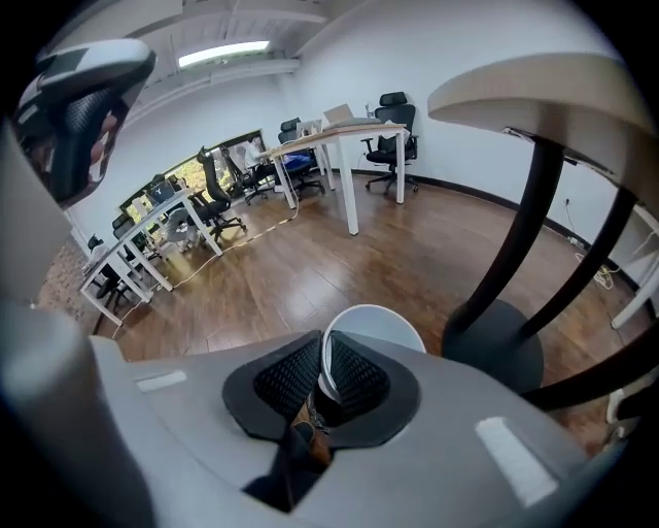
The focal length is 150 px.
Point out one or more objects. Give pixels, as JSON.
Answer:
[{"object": "cup", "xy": [372, 327]}]

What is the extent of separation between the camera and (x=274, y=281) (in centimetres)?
85.2

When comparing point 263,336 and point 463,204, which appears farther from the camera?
point 463,204

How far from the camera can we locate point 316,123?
3.362ft

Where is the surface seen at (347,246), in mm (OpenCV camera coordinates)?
(102, -73, 927)

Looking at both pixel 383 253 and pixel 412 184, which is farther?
pixel 412 184

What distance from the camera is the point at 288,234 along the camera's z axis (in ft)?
3.953

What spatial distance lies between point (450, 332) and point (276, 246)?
1.123 metres

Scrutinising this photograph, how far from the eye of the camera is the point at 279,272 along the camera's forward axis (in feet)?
2.933

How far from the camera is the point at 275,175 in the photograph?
209.7 cm

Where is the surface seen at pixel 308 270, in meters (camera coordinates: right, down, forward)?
(-0.124, 0.065, 0.855)

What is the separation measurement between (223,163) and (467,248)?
343.2 centimetres

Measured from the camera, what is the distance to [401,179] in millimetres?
1056

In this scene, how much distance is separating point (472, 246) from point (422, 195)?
75.4 centimetres

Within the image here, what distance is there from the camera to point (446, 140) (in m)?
0.998

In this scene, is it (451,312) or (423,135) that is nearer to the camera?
(451,312)

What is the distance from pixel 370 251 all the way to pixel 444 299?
0.450 metres

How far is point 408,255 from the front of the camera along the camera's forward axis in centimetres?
76.7
